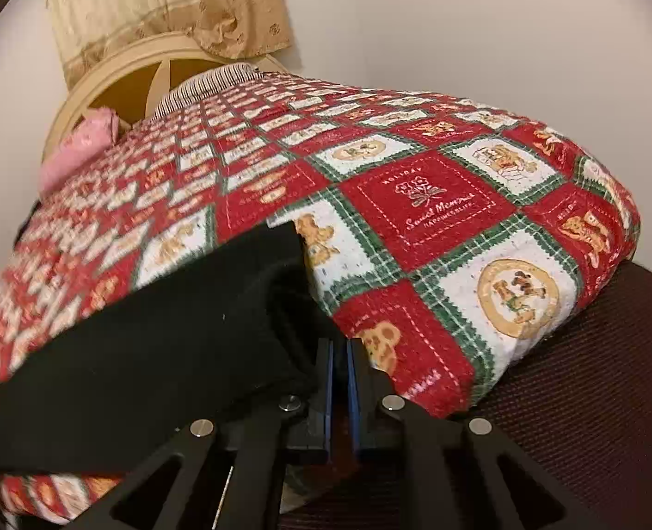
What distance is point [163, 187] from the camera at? Estimated at 44.0 cm.
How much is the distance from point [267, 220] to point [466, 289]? Estimated: 14.2 cm.
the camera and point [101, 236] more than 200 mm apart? yep
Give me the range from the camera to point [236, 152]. 45.0 cm.
